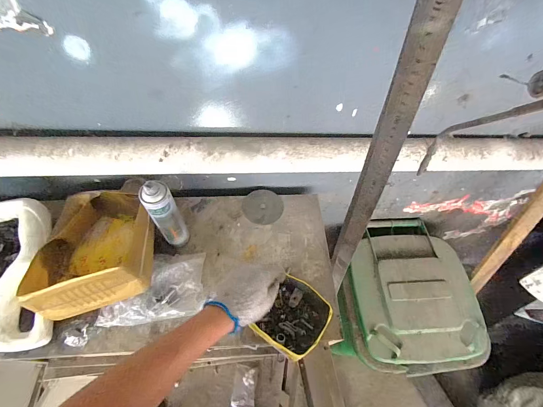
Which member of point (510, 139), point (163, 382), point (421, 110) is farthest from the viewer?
point (510, 139)

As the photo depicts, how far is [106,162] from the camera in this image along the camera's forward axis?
527mm

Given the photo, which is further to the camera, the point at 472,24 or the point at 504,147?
the point at 504,147

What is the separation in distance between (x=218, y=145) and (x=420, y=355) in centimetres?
77.1

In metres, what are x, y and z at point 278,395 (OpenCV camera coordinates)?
(0.028, 0.784, 1.143)

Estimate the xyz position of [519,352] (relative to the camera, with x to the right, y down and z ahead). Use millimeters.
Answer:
(964, 581, 1123)

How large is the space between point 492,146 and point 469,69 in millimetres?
211

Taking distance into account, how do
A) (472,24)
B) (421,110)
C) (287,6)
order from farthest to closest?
(421,110) → (472,24) → (287,6)

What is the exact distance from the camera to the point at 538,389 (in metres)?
0.907

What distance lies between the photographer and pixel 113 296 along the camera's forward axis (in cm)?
51.8

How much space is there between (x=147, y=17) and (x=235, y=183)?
41.2cm

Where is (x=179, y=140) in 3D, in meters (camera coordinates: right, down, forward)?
(-0.179, -0.122, 0.546)

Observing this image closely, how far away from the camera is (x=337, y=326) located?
1.962 ft

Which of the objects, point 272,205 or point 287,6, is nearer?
point 287,6

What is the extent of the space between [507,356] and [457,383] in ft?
0.740

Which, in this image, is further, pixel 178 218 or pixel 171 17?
pixel 178 218

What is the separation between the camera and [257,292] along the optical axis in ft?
1.369

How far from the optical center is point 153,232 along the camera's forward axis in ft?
1.991

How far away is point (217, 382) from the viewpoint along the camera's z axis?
1.146 metres

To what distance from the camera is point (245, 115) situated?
57.0 cm

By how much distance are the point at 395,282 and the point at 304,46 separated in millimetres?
704

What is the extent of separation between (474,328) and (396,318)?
22.4cm

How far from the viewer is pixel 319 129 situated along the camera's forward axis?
608mm
